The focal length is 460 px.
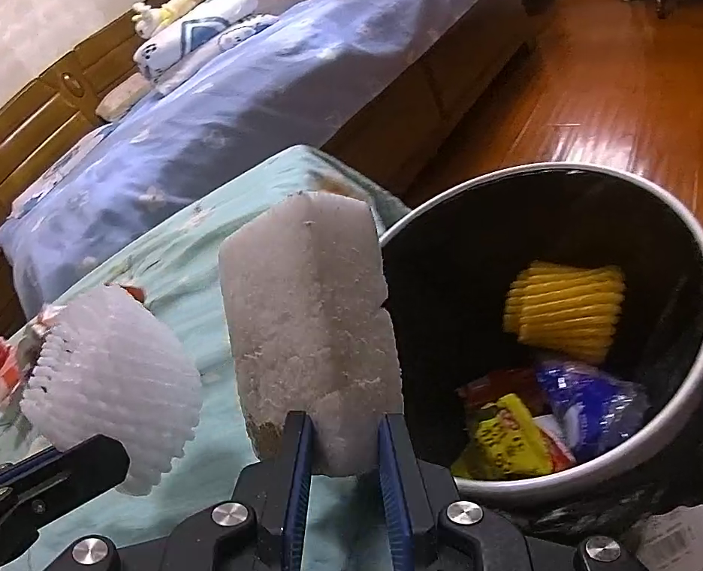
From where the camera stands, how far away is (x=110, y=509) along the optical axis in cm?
20.0

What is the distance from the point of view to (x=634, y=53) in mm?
1173

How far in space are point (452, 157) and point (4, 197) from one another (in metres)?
2.107

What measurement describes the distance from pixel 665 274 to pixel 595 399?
0.251 feet

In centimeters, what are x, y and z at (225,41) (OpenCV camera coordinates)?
(-47.6, -94.5, 156.4)

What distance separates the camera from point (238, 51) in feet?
4.353

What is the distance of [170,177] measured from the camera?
64.8 centimetres

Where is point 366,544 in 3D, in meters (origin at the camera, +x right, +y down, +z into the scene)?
(0.007, 0.102, 0.162)

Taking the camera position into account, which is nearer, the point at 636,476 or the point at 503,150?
the point at 636,476

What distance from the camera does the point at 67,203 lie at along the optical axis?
63.6cm

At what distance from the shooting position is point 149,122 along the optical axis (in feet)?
2.383

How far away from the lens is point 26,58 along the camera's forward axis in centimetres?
181.4

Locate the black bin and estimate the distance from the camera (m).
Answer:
[699, 272], 0.159 m

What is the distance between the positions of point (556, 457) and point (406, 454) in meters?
0.209

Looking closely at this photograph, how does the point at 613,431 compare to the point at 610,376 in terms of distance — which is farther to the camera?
the point at 610,376

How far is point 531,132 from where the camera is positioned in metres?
1.105

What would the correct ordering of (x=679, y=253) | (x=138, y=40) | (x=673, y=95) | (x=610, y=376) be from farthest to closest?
(x=138, y=40)
(x=673, y=95)
(x=610, y=376)
(x=679, y=253)
